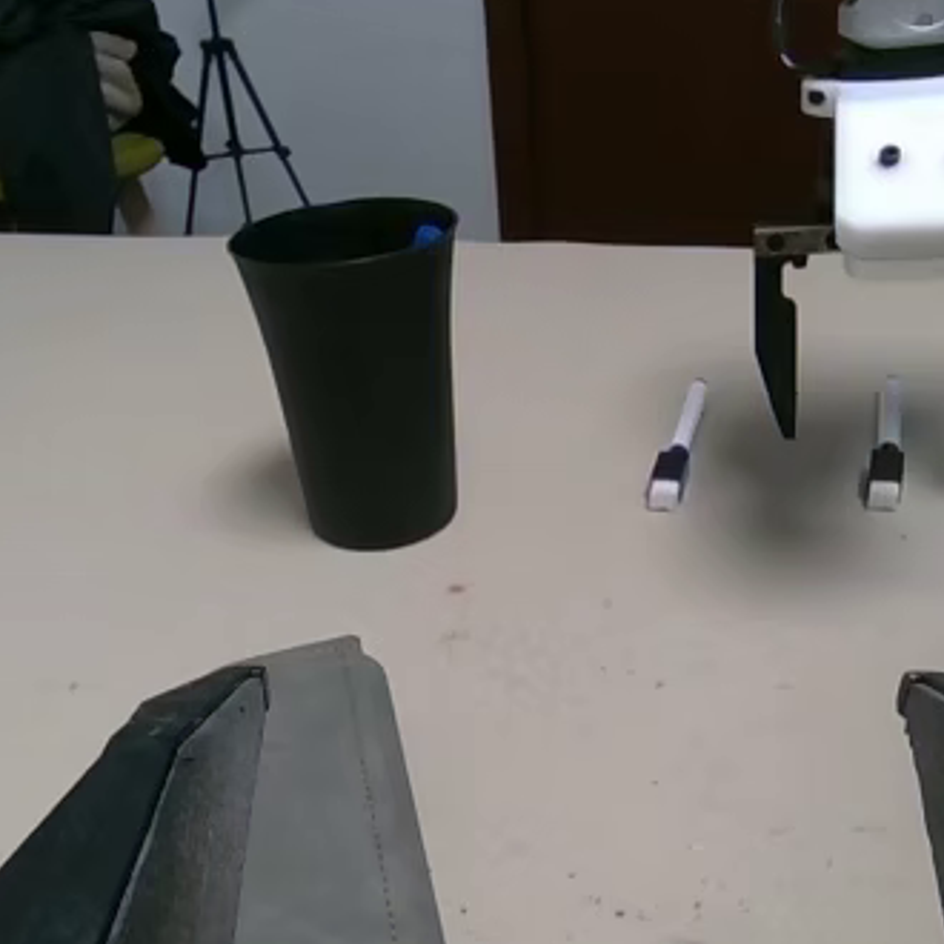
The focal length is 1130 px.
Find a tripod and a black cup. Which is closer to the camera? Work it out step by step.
Tripod: pixel (224, 67), depth ≈ 221.0 cm
Black cup: pixel (344, 276), depth ≈ 36.0 cm
Comparison: 36.0 < 221.0
Answer: black cup
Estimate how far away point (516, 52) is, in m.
2.06
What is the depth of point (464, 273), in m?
0.71
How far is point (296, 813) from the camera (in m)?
0.27
